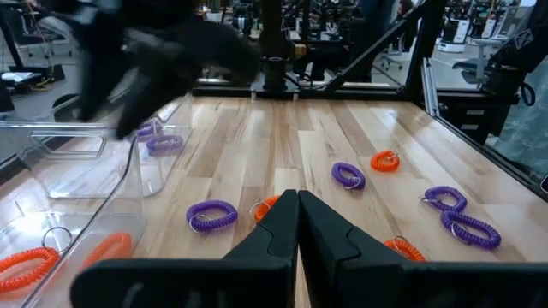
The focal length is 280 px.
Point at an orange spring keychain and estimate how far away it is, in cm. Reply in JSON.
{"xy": [385, 161], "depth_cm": 42.9}
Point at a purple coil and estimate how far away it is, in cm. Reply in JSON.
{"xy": [204, 226], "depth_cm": 29.4}
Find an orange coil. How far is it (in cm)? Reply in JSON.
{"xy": [35, 275], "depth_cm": 23.2}
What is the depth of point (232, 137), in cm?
50.1
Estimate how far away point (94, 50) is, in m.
0.207
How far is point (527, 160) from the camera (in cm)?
225.5
